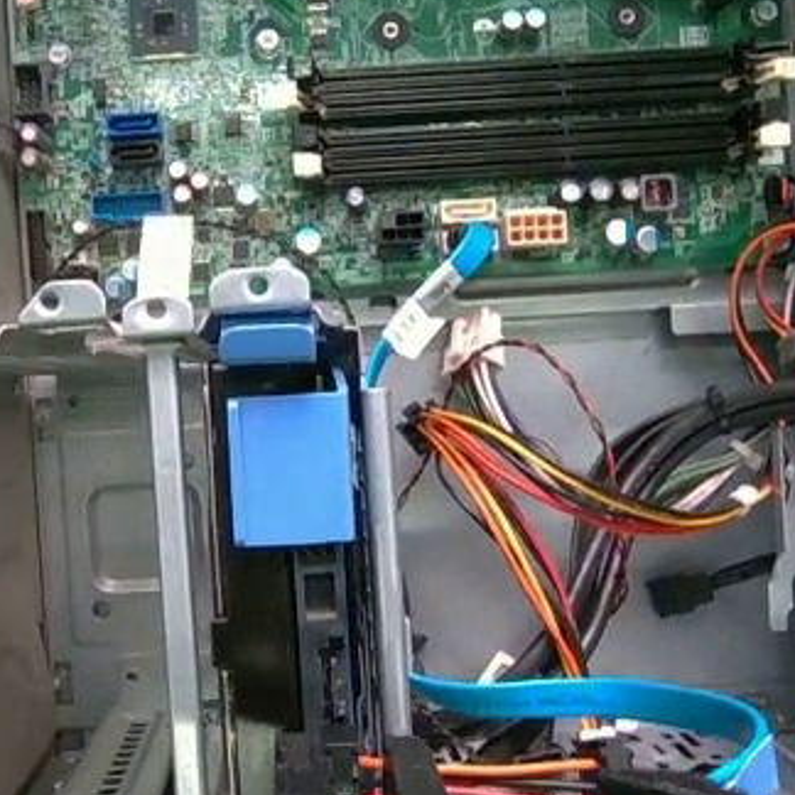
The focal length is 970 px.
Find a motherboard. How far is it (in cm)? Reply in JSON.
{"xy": [332, 33], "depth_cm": 30.6}
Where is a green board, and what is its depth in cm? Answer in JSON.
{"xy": [219, 94], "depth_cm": 30.6}
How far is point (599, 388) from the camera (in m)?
0.319
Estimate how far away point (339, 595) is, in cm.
17.3
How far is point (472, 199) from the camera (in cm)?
30.6
